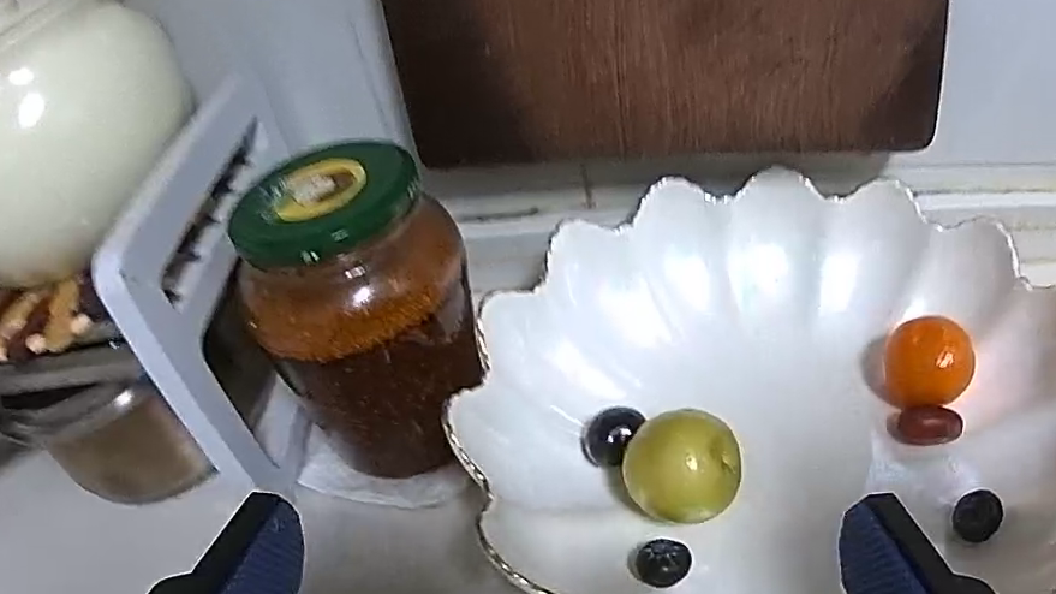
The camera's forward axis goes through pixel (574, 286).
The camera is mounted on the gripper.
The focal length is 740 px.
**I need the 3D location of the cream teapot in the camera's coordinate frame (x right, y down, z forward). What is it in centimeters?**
(-22.4, -6.5, 24.9)

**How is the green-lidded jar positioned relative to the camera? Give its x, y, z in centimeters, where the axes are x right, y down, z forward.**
(-8.5, 0.6, 27.9)

